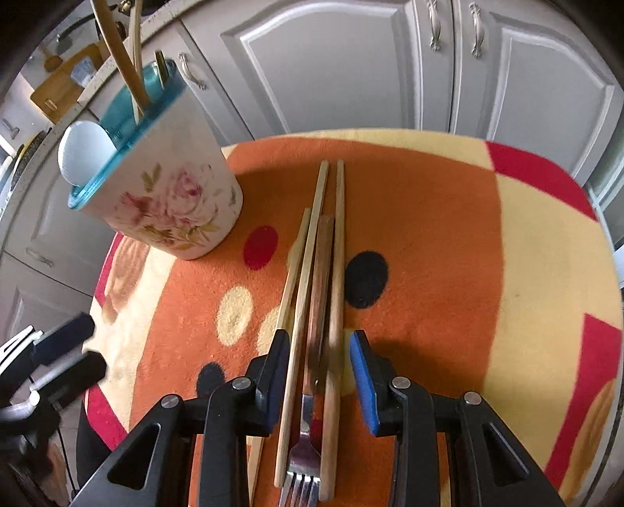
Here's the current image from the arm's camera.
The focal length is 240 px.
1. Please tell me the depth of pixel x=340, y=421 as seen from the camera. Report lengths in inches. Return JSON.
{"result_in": 4.6}
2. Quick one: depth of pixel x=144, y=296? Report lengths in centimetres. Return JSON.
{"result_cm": 19.8}
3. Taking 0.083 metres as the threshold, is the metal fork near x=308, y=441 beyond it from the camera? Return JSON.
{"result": true}
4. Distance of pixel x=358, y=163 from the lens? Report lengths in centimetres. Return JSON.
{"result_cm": 17.9}
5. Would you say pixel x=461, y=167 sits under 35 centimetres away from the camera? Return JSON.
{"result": true}
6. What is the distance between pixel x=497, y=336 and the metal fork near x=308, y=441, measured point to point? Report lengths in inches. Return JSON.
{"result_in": 5.0}
